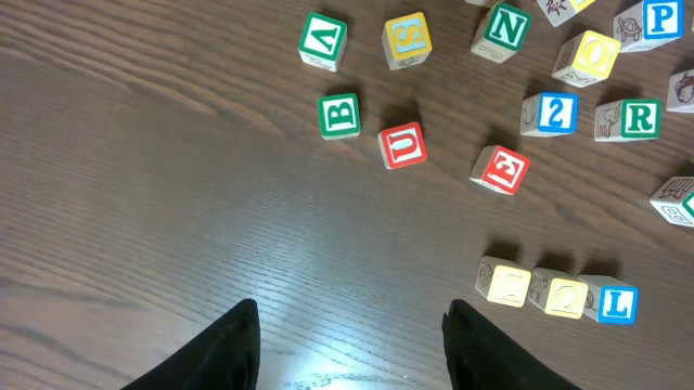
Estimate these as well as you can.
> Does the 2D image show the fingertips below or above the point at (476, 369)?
In the 2D image, the fingertips are above the point at (476, 369).
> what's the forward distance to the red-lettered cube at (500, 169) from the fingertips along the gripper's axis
About 0.182 m, forward only.
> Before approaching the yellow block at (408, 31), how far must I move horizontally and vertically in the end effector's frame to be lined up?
It's 0.044 m to the right and 0.067 m up in the gripper's frame.
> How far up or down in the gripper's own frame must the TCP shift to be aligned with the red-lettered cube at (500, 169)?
It's 0.029 m down in the gripper's frame.
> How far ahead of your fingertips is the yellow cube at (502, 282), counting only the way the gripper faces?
0.149 m.
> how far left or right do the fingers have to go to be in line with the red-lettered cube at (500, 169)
Estimate: 0.117 m to the right.
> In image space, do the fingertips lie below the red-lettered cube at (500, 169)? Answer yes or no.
Yes.
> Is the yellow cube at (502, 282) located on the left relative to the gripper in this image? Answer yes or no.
No.
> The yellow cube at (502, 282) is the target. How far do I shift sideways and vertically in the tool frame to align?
The in-plane displacement from the gripper axis to the yellow cube at (502, 282) amounts to 0.121 m to the right and 0.112 m down.
